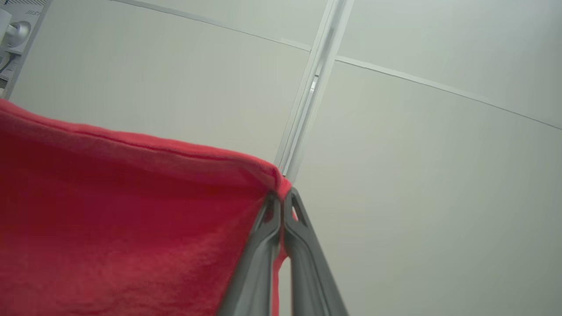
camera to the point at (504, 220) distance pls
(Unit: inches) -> 23.1 in
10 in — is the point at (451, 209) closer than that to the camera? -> No
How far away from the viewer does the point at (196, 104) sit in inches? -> 26.7 in
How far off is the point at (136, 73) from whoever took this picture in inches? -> 27.4 in
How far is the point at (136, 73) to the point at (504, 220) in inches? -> 47.2 in
